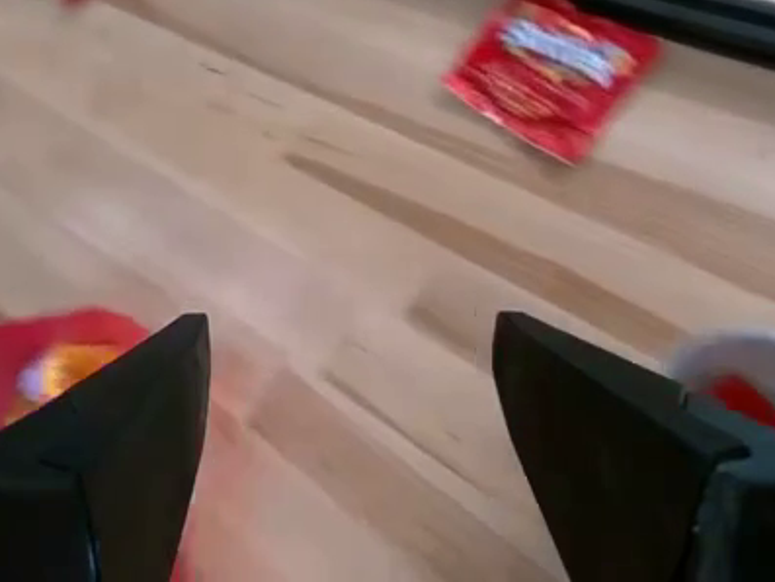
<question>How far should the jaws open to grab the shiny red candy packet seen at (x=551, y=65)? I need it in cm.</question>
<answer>8.2</answer>
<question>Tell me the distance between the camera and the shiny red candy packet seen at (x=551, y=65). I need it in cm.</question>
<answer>31.7</answer>
